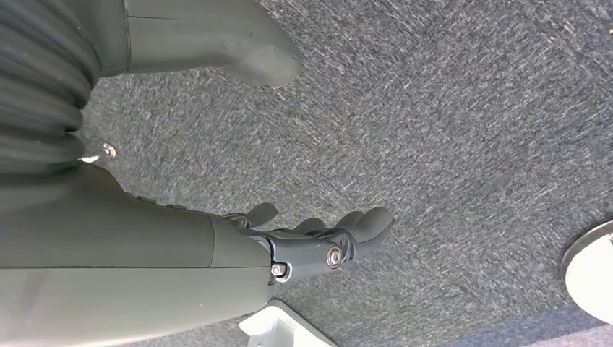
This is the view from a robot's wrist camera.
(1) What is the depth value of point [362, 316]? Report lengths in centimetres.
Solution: 89 centimetres
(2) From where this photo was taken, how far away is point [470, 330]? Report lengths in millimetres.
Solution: 786 millimetres
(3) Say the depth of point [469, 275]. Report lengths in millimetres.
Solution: 705 millimetres
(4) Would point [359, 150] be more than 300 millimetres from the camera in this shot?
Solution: yep
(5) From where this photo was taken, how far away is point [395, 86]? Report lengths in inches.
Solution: 22 inches
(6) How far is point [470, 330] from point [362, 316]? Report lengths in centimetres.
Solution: 28 centimetres
